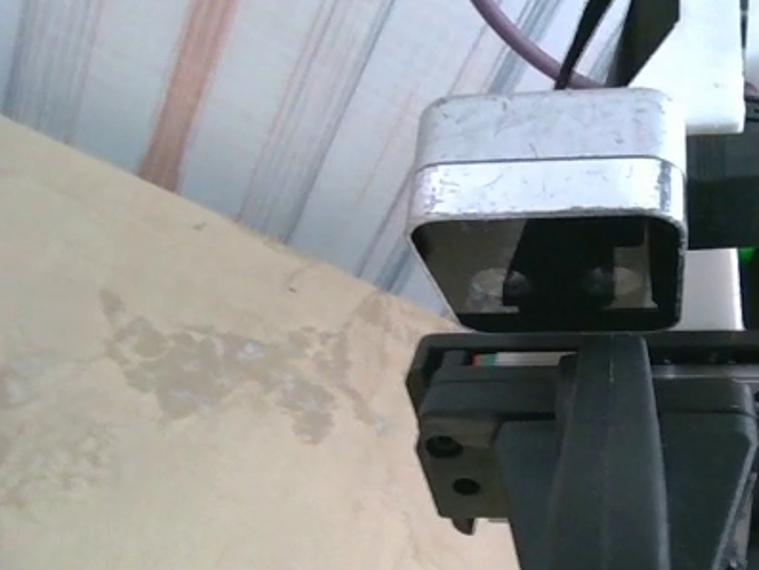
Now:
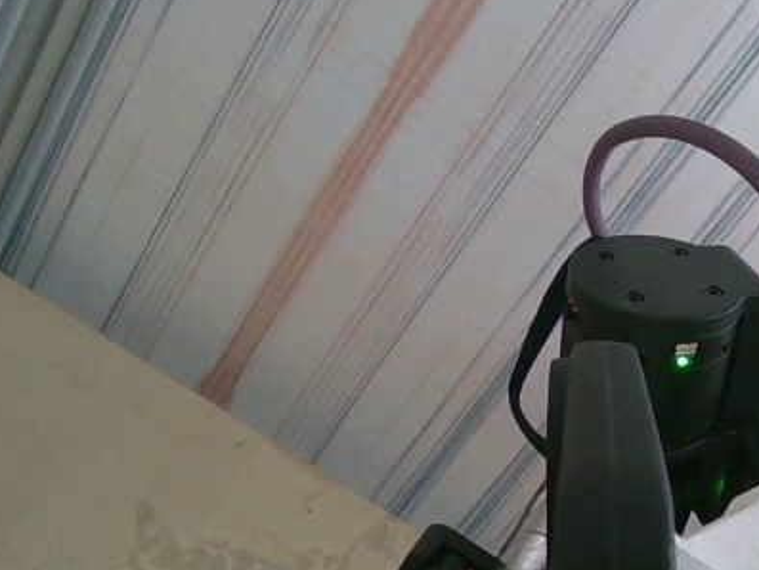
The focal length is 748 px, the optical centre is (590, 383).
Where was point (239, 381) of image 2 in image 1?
[183, 161]
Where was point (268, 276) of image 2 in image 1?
[186, 27]
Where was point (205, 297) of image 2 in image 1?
[118, 62]
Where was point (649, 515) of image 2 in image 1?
on the gripper
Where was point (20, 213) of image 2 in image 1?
out of view
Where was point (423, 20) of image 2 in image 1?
out of view
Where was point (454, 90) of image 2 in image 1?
out of view
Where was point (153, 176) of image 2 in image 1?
out of view
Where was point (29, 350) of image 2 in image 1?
out of view
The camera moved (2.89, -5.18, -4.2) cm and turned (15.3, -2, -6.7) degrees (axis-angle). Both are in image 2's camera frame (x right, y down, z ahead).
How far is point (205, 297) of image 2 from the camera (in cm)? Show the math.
Same point in image 1: (118, 62)
Lens distortion: too large to triangulate
Depth by eye ≈ 72.0 cm
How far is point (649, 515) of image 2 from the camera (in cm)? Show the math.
Same point in image 1: it moves with the camera, so can't triangulate
Depth by eye ≈ 6.9 cm
